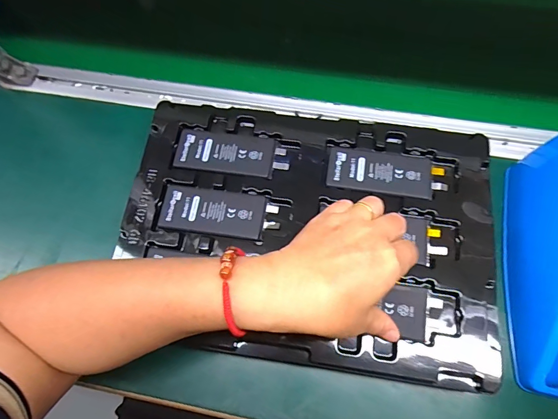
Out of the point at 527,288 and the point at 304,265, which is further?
the point at 527,288

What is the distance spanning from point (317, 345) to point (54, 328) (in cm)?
19.1

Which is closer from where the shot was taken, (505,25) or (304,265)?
(304,265)

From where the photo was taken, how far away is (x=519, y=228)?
1.130 feet

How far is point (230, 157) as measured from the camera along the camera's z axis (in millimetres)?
365

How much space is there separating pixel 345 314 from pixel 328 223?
67 millimetres

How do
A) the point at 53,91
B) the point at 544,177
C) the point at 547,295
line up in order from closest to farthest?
the point at 547,295 → the point at 544,177 → the point at 53,91

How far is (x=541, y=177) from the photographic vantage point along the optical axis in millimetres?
340

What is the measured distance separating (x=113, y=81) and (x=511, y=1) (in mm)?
550

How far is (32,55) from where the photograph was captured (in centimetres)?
52.7

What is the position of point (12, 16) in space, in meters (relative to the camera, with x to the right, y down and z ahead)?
(-0.358, -0.260, 0.500)

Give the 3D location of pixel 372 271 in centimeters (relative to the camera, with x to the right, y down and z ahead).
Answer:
(6.1, 4.0, 24.1)

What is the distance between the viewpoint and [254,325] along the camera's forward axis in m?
0.230

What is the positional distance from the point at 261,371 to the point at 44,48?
558 millimetres

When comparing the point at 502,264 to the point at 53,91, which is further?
the point at 53,91

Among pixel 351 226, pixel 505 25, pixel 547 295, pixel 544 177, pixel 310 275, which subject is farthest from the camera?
pixel 505 25

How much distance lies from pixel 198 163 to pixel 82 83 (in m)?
0.230

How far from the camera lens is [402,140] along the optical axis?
1.189 feet

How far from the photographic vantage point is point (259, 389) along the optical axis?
0.328 metres

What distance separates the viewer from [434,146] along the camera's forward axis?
0.356m

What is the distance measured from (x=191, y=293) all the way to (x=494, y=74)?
23.41 inches

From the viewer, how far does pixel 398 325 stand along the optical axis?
30.2 cm

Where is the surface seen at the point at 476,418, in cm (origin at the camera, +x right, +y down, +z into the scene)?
(17.1, 18.2, 32.4)
